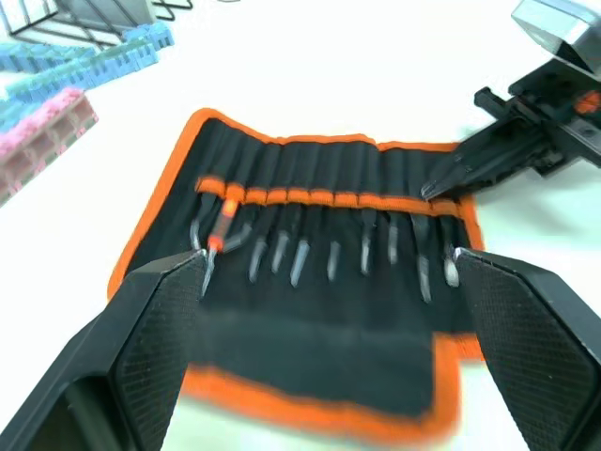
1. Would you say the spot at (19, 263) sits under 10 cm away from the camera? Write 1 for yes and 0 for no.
0
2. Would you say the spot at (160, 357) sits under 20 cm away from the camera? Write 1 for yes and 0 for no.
1
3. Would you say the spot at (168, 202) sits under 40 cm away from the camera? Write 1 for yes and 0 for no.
1
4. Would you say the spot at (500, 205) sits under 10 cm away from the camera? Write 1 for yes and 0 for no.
0
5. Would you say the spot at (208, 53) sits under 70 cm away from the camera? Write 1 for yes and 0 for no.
1
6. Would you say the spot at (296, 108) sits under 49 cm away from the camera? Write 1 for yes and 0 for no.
1
